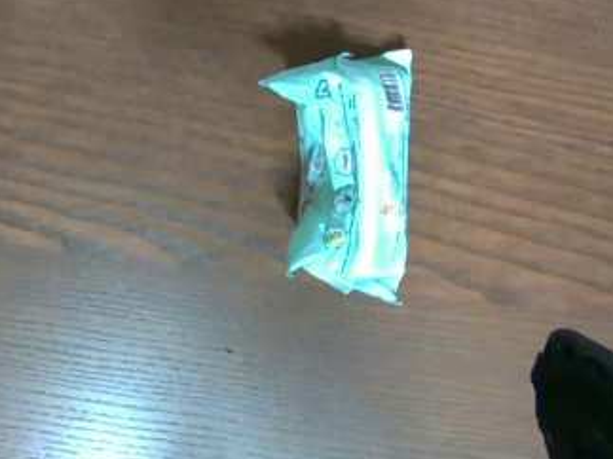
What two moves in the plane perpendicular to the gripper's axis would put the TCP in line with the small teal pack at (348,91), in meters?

0.05 right and 0.03 down

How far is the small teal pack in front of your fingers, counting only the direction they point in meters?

0.19

